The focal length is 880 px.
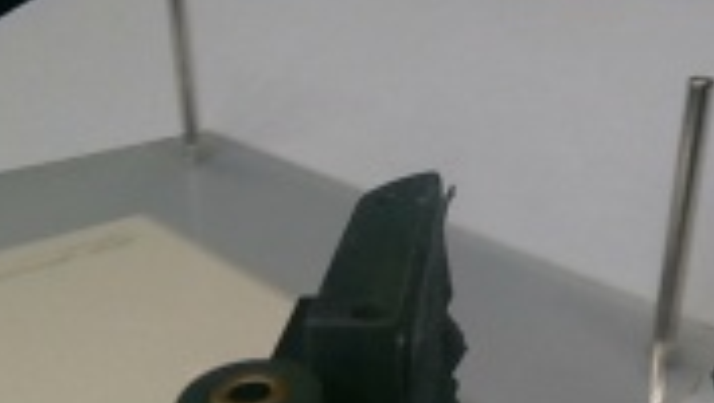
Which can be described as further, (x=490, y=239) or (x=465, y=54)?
(x=465, y=54)

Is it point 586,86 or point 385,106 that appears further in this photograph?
point 385,106

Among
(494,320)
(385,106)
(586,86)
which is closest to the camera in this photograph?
(494,320)

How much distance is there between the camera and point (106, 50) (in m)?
0.490

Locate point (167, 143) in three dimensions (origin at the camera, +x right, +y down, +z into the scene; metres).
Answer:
(-0.076, -0.024, 0.379)

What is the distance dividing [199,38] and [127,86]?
45 millimetres

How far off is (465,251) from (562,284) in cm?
3.6

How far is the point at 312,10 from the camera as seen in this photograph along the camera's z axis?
44.5cm

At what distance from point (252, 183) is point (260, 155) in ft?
0.061

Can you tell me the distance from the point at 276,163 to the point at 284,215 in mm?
37

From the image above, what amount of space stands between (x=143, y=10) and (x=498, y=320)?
35.0cm

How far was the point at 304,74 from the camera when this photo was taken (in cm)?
39.5

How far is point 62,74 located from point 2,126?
0.044 meters

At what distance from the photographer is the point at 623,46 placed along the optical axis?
323 mm

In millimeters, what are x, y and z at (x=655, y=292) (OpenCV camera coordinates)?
(80, 24, 226)

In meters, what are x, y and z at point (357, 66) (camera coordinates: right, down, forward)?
(0.001, -0.058, 0.382)

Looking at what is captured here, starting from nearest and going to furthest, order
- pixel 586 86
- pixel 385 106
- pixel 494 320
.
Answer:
pixel 494 320 < pixel 586 86 < pixel 385 106

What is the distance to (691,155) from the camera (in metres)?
0.188

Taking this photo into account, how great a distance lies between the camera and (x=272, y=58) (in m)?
0.417

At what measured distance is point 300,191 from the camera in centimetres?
31.9

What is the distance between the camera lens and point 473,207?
0.280 m

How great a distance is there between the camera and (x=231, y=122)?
38.1 centimetres
